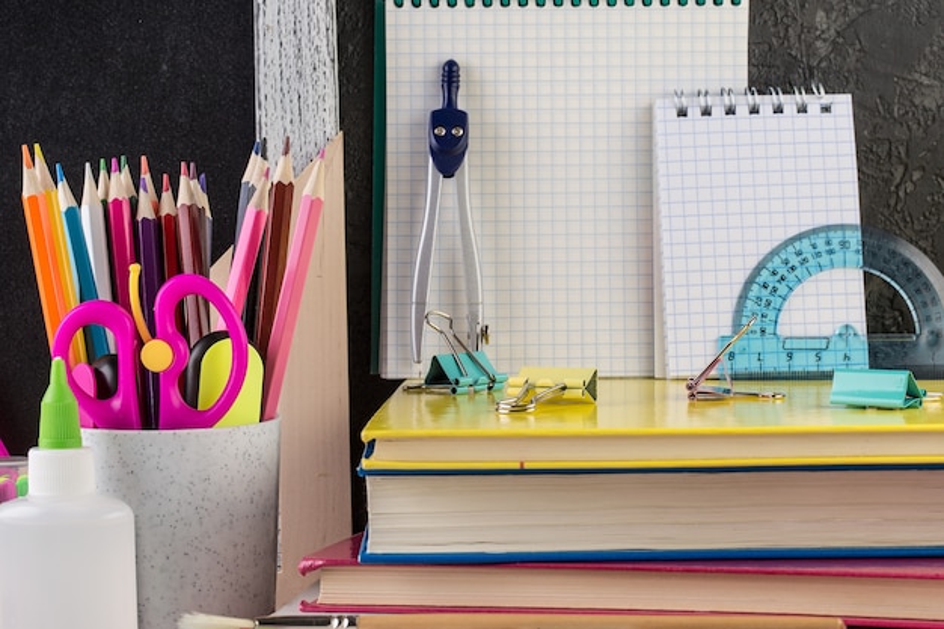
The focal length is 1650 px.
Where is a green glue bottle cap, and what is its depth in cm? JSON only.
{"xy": [59, 444], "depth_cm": 66.1}
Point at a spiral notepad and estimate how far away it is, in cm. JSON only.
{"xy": [757, 231], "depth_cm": 90.6}
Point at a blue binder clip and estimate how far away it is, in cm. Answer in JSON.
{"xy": [457, 365], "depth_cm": 84.9}
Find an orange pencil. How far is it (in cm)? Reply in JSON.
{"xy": [42, 249], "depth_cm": 73.7}
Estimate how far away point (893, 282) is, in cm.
90.3
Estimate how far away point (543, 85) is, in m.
0.932
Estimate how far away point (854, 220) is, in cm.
90.4
